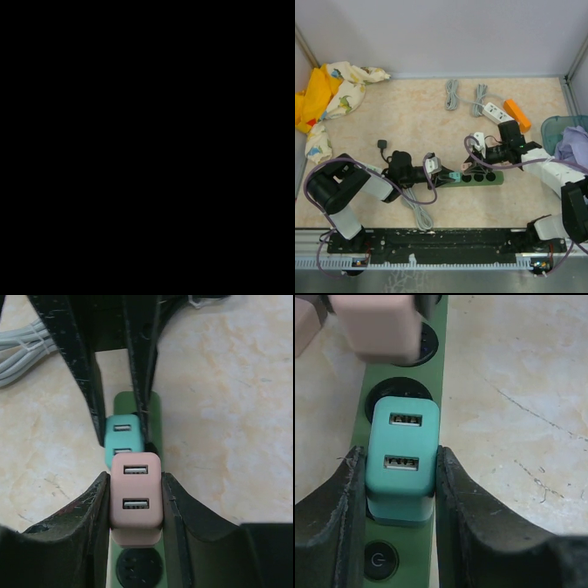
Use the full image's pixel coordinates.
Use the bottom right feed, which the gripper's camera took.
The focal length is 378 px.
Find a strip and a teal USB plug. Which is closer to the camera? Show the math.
Strip: at (400, 574), depth ≈ 15.7 cm
Teal USB plug: at (401, 466), depth ≈ 13.5 cm
Compare the depths: 13.5 < 15.7
Answer: teal USB plug
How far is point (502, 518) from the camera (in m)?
0.08
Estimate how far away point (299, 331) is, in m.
0.25
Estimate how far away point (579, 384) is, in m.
0.24
